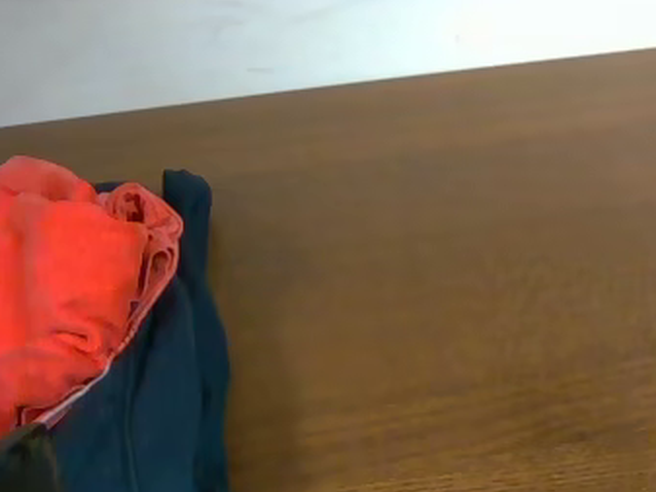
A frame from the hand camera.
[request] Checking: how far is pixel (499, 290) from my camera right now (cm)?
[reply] About 35 centimetres.
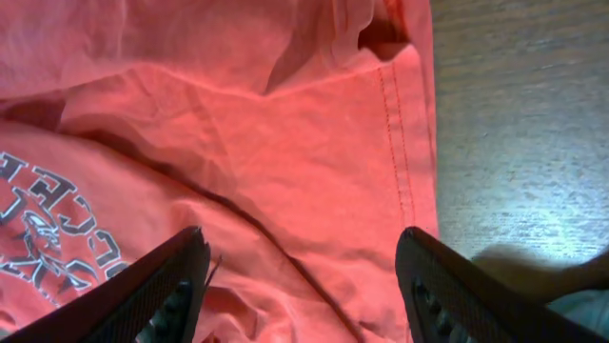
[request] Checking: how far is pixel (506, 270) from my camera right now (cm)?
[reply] About 18 centimetres.
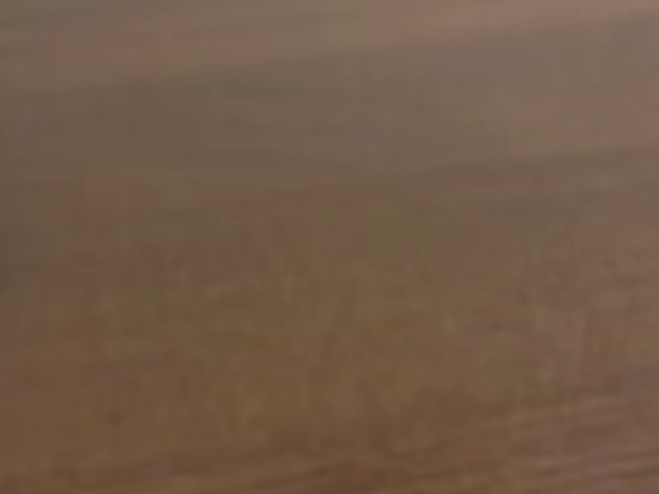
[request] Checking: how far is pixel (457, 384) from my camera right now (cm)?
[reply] About 34 centimetres.
